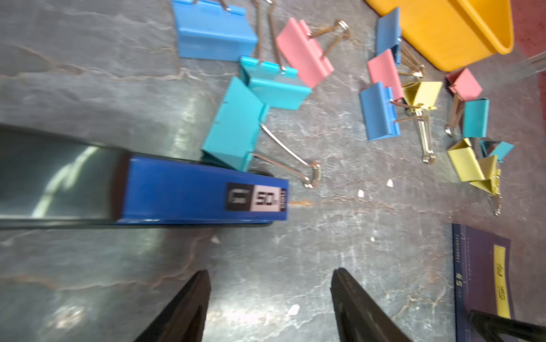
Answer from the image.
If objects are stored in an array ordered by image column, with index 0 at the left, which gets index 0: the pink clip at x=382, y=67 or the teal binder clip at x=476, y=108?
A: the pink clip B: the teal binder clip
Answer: A
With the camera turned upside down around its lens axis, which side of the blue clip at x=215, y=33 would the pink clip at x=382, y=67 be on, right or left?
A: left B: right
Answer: A
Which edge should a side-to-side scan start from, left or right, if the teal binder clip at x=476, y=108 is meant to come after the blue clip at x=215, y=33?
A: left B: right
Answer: A
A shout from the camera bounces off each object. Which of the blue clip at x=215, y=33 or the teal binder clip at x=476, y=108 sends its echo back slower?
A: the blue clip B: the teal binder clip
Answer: B
